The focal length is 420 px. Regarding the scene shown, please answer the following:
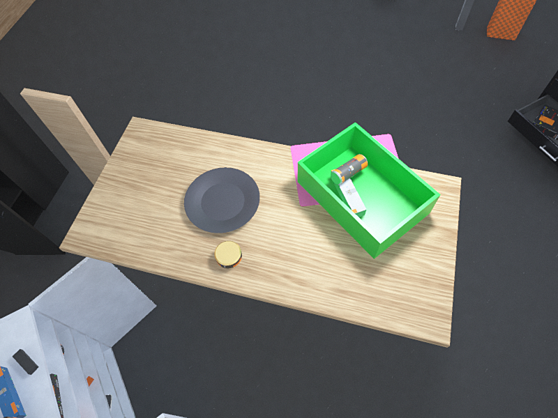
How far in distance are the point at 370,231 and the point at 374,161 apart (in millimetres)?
335

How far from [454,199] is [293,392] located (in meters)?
1.204

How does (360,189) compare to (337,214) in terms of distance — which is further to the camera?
(360,189)

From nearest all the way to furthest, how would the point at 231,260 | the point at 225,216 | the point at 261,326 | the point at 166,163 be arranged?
the point at 231,260
the point at 225,216
the point at 166,163
the point at 261,326

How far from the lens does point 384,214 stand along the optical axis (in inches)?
54.73

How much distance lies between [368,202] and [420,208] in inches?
7.77

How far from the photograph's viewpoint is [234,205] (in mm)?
1432

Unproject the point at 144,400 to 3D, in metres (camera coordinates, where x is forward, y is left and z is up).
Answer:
(2.003, 0.647, -0.926)

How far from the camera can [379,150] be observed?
4.571ft

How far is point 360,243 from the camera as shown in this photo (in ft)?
4.362

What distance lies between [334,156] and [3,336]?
1.316 meters

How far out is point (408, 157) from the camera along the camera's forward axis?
262.6 centimetres

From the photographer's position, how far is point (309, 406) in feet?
6.431

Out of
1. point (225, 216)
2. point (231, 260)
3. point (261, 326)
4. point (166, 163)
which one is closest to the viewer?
point (231, 260)

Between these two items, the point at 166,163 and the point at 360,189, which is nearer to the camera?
the point at 360,189

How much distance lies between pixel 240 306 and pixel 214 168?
0.976 m

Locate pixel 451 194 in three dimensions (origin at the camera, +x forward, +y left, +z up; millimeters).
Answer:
(1423, -591, 51)

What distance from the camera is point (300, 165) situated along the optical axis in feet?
4.471

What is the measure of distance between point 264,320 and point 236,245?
96.3 centimetres

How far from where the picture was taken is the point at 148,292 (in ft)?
7.441

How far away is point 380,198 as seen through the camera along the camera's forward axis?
142.1 cm

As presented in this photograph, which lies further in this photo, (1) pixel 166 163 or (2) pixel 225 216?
(1) pixel 166 163

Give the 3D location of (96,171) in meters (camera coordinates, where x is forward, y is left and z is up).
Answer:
(2.191, 0.962, 0.200)
